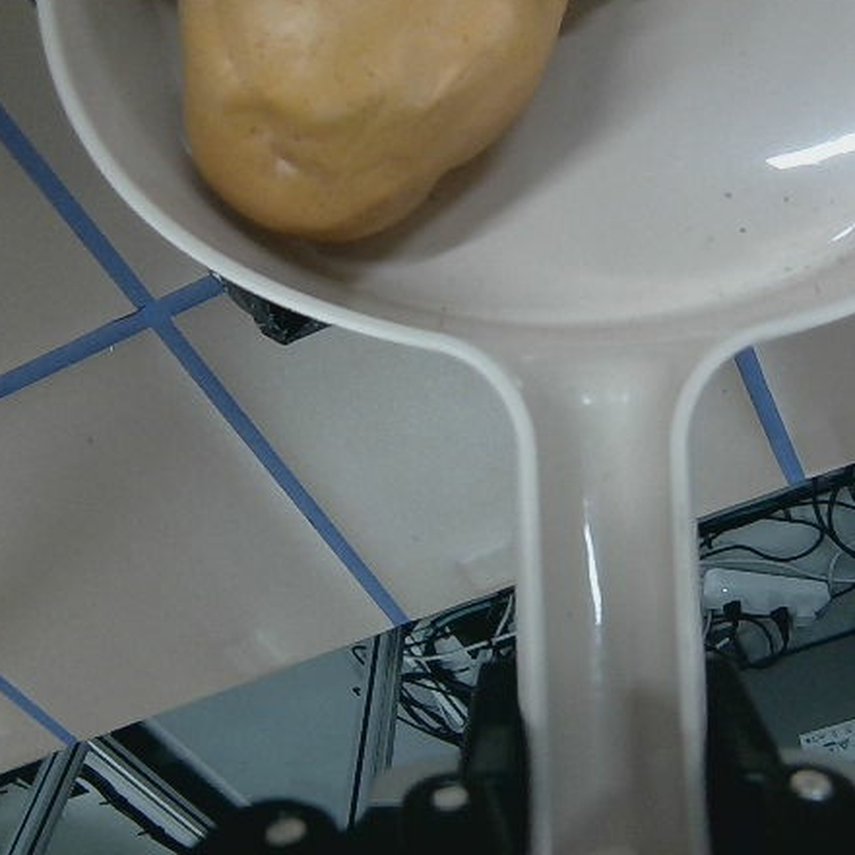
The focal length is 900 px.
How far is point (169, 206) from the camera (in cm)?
16.7
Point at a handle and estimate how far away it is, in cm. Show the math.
Position in the image: (607, 601)
Edge pixels: (518, 607), (698, 600)
Size in pixels = sqrt((698 - 518)**2 + (607 - 600)**2) = 180 px
Real size ~ 2.8 cm
Depth = focal length * real size / size in pixels = 900 * 2.8 / 180 = 14.0 cm
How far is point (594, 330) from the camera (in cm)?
17.9
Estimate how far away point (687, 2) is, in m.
0.206
